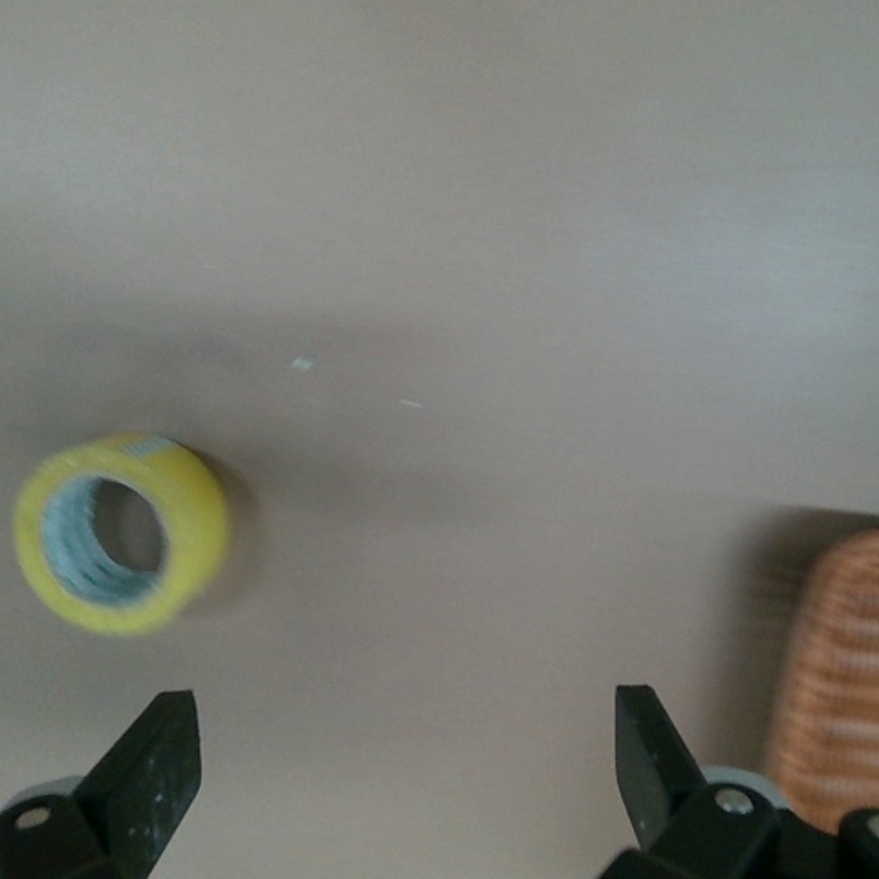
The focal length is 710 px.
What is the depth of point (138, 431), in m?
0.43
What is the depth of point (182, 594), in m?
0.39
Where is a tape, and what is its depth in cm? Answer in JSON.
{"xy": [97, 594], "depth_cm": 39.8}
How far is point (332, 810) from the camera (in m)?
0.46
